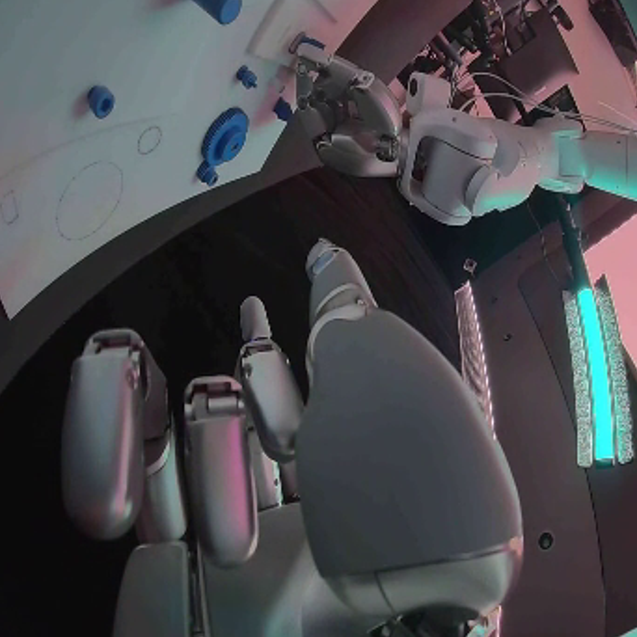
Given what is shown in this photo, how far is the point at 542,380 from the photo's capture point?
1.26 metres

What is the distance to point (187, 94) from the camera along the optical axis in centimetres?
17.0

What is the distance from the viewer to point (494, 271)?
234.2 cm

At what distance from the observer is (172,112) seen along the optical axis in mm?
172

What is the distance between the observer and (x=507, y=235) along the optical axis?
7.434ft

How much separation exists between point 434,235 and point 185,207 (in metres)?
2.84

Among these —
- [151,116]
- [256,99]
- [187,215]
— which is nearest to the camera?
[151,116]

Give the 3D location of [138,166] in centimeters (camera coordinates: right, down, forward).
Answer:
(-16.1, -11.4, 18.0)

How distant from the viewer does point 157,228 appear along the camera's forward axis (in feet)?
0.97

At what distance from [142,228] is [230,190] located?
0.19 meters

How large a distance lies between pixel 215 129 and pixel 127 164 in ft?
0.33

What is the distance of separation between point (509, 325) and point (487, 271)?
2.800ft

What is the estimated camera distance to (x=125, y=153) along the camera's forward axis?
156mm

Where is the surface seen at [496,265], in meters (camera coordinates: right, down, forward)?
(1.961, -0.522, 2.352)

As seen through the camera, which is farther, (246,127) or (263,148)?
(263,148)

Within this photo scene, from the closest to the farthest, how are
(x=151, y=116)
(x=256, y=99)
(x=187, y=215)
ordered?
(x=151, y=116) < (x=256, y=99) < (x=187, y=215)

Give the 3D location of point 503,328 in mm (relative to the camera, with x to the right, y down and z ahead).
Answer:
(1602, 32, 1814)

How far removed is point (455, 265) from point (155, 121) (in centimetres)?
303.5

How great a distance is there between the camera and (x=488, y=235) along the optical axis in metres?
2.37

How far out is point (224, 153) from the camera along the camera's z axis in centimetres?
25.8

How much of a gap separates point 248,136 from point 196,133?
110 mm
